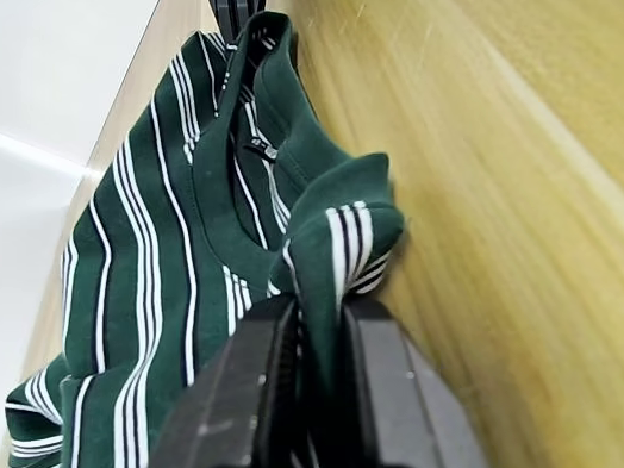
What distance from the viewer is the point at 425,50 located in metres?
0.133

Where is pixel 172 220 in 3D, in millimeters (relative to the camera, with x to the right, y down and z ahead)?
(-69, -6, 180)

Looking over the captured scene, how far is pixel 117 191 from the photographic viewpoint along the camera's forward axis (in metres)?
0.204

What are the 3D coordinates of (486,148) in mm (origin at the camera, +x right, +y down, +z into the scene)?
(49, -24, 103)

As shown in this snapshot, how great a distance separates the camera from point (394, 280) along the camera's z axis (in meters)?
0.098

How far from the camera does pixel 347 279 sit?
8.8 cm

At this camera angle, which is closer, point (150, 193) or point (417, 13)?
point (417, 13)

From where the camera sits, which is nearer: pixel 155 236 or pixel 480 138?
pixel 480 138

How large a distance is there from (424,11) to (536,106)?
2.61 inches

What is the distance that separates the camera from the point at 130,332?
0.185 m

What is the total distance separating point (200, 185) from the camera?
7.00 inches

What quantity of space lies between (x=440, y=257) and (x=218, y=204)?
0.104 metres

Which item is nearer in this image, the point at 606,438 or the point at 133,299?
the point at 606,438

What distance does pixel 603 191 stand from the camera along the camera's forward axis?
8.2 cm

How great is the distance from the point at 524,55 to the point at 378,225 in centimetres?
6.5

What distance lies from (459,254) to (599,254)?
30mm

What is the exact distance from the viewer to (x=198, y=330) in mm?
133

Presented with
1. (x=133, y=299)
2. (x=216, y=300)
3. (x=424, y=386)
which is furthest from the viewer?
(x=133, y=299)

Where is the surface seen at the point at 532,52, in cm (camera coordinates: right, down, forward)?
(6.2, -5.0, 10.4)

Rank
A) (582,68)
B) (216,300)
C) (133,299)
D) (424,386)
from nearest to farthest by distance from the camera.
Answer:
(424,386) < (582,68) < (216,300) < (133,299)

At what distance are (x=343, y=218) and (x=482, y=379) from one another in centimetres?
5.2

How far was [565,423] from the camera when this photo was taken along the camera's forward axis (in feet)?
0.238

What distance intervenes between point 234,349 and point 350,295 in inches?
1.29
